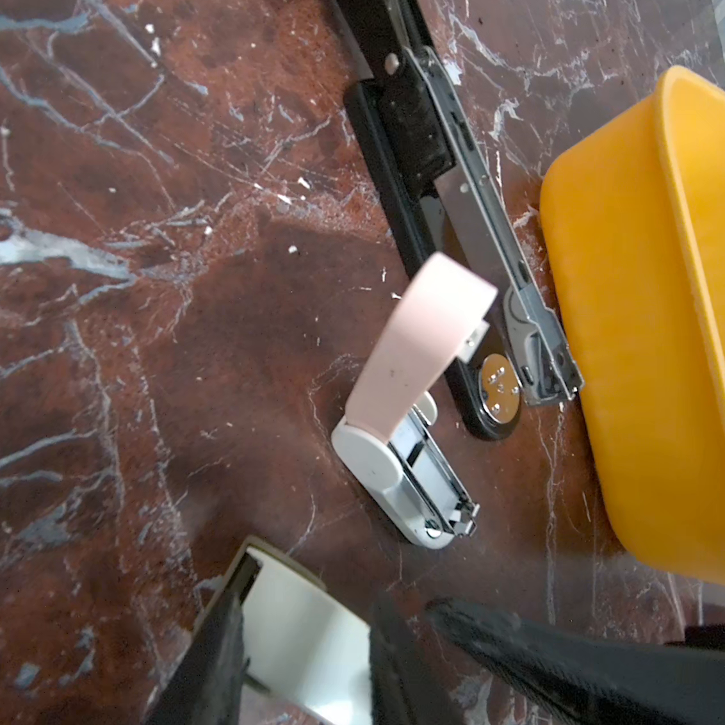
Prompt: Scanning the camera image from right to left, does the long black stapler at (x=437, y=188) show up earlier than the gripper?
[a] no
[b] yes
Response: b

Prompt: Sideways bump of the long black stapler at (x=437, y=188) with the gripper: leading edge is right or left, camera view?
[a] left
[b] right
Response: b

